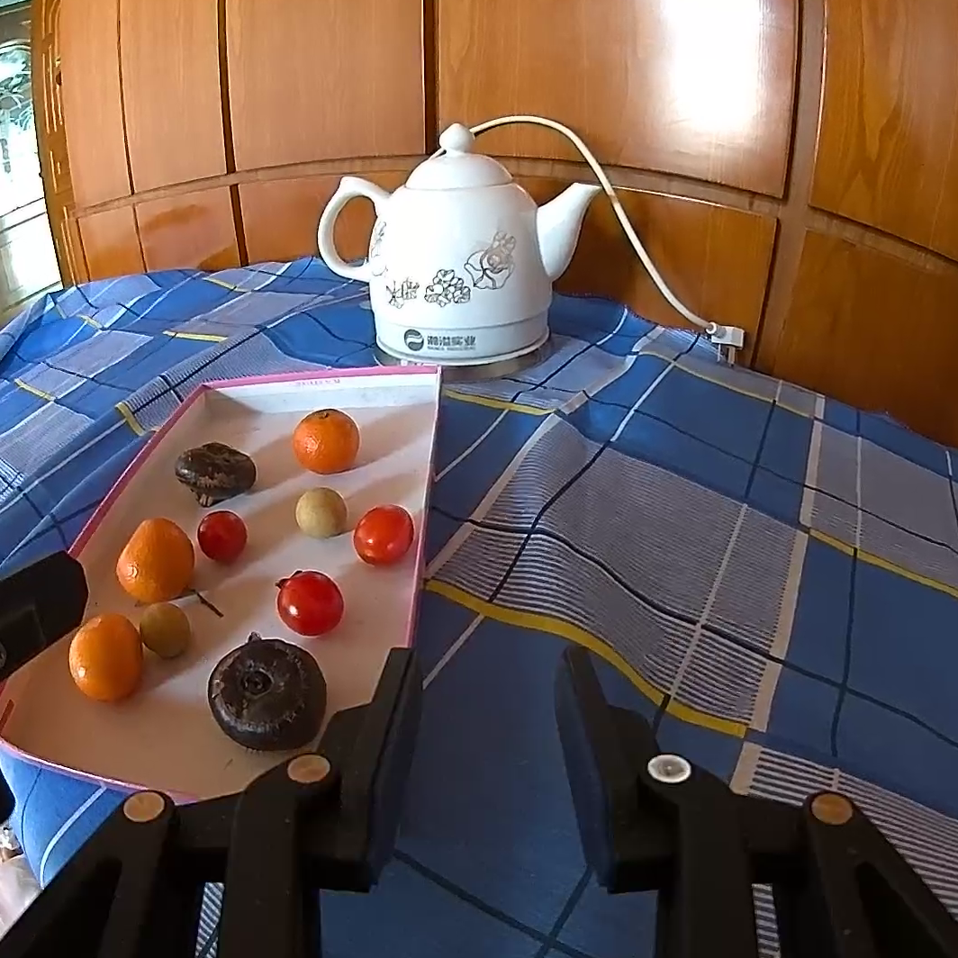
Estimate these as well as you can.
What depth does the camera see the white floral electric kettle at? Answer in a sentence. The camera is 36.6 cm from the white floral electric kettle.
From the red tomato @ (386, 531), how far is the white floral electric kettle @ (461, 267)? Tell me briefly. Best guess: 21.7 cm.
How wide is the red tomato @ (386, 531) from the gripper's point of view? Tell me briefly. 2.9 cm wide.
